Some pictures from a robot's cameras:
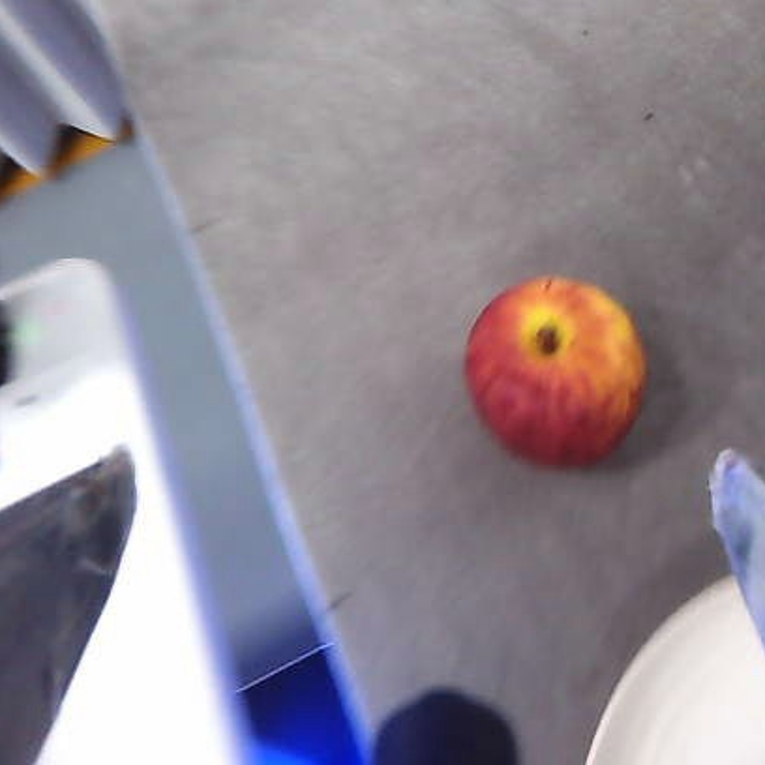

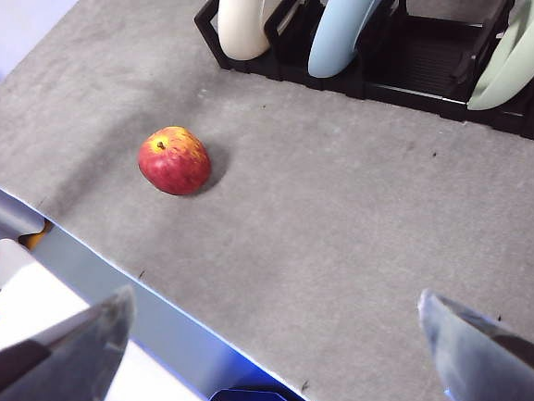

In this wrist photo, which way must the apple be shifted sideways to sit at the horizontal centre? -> Right.
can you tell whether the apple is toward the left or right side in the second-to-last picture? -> Right.
